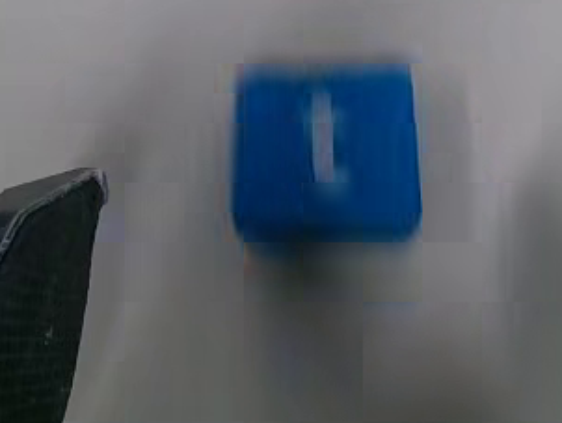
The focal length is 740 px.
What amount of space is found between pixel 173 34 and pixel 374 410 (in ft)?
0.237

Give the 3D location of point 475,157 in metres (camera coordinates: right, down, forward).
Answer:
(0.031, -0.009, 0.119)

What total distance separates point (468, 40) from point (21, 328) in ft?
0.299

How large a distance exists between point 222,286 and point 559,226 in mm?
52

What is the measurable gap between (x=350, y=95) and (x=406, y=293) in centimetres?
3.2

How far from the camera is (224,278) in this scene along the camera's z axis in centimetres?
11.3

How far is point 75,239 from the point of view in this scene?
3.54 inches

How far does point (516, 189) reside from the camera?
4.56 inches

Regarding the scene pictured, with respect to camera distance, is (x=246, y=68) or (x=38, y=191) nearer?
(x=38, y=191)

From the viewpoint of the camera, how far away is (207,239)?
4.55 inches

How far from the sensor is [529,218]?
115 mm

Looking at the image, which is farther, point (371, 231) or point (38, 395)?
point (371, 231)

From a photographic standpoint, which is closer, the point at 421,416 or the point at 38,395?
the point at 38,395

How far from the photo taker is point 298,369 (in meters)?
0.108

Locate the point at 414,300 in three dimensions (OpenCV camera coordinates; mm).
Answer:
(20, 13, 114)

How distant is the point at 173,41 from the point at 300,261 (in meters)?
0.046

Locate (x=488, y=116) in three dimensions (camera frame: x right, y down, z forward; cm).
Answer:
(3.4, -1.6, 12.1)

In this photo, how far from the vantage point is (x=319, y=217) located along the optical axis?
0.107 metres

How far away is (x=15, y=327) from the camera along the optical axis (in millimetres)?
71

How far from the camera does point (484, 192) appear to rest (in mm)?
117

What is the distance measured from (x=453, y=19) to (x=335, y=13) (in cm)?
2.1
